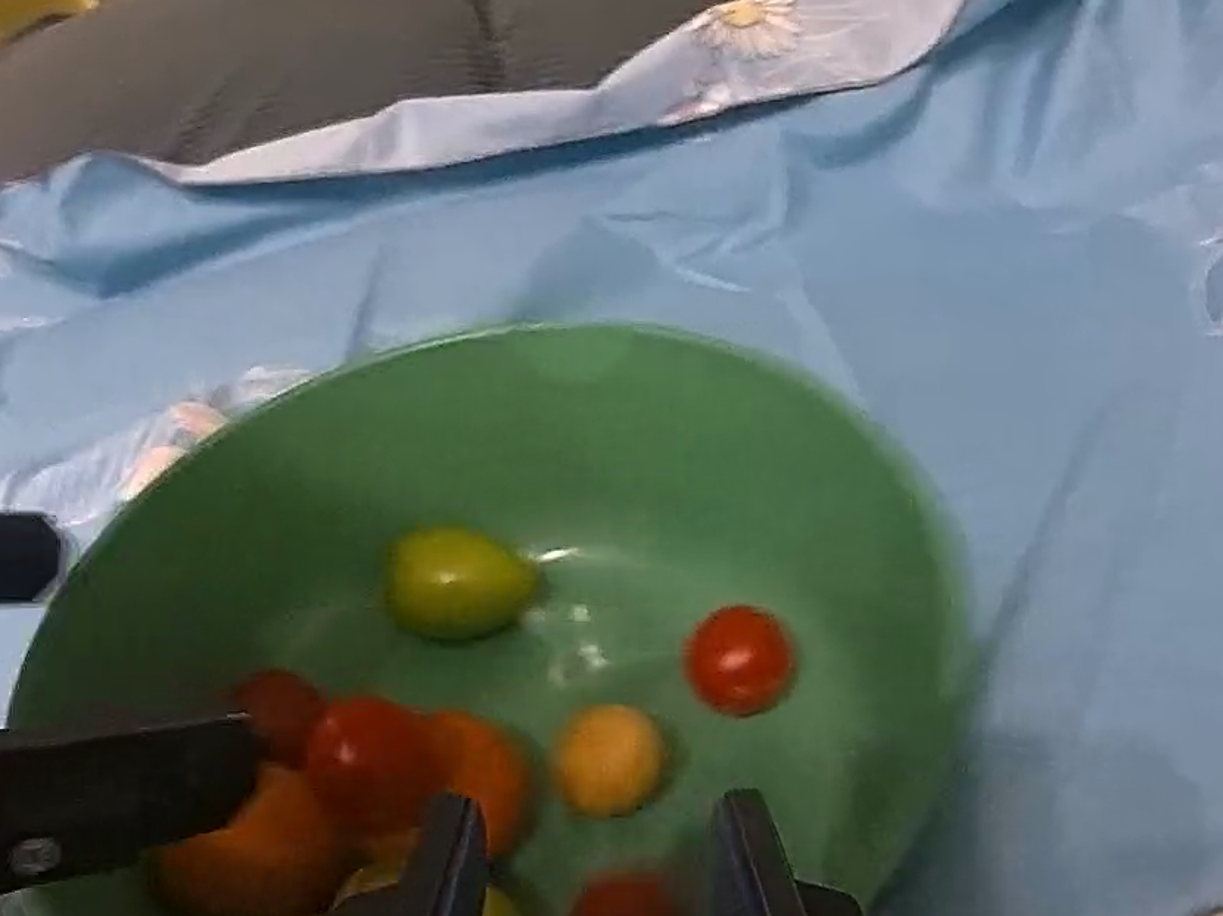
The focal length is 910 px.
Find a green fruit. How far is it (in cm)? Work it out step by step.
Pixel: (458, 586)
Endpoints: (388, 564), (524, 609)
Apparent span = sqrt((524 - 388)^2 + (609 - 564)^2) = 143 px
Real span: about 4.2 cm
Depth = focal length * real span / apparent span = 910 * 4.2 / 143 = 26.7 cm
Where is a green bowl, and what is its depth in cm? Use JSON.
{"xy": [671, 473], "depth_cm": 25.0}
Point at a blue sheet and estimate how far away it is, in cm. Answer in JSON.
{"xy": [1186, 307], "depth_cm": 37.1}
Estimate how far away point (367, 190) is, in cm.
53.4
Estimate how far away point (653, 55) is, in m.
0.470
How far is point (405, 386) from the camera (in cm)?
25.2
